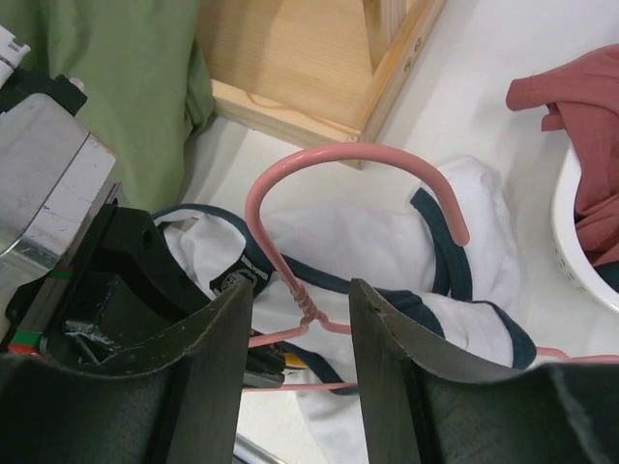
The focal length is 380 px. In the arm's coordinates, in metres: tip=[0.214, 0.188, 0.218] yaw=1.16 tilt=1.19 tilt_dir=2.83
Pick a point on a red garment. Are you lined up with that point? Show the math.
Red garment: pixel (578, 92)
Going straight down, the gripper lands at: (343, 313)
Error right in the image ≈ 0.164 m
Error up in the image ≈ 0.140 m
Image right, in the arm's axes = (cos(yaw), sin(yaw)) = (cos(1.16), sin(1.16)) = (0.399, 0.917)
Image up, in the arm's axes = (-sin(yaw), cos(yaw)) = (-0.917, 0.399)
Move = error right × image right + error up × image up = 0.164 × (0.399, 0.917) + 0.140 × (-0.917, 0.399) = (-0.063, 0.206) m
Target = tip + move = (0.214, 0.188) + (-0.063, 0.206) = (0.151, 0.394) m
Distance to move = √((-0.063)² + 0.206²) = 0.215 m
Lined up (within 0.02 m)? 0.215 ≥ 0.02, so no
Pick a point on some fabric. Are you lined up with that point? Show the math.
Fabric: pixel (132, 50)
Going straight down, the gripper lands at: (343, 313)
Error right in the image ≈ -0.205 m
Error up in the image ≈ 0.262 m
Image right, in the arm's axes = (cos(yaw), sin(yaw)) = (cos(1.16), sin(1.16)) = (0.399, 0.917)
Image up, in the arm's axes = (-sin(yaw), cos(yaw)) = (-0.917, 0.399)
Move = error right × image right + error up × image up = -0.205 × (0.399, 0.917) + 0.262 × (-0.917, 0.399) = (-0.322, -0.083) m
Target = tip + move = (0.214, 0.188) + (-0.322, -0.083) = (-0.108, 0.105) m
Distance to move = √((-0.322)² + (-0.083)²) = 0.333 m
Lined up (within 0.02 m)? 0.333 ≥ 0.02, so no
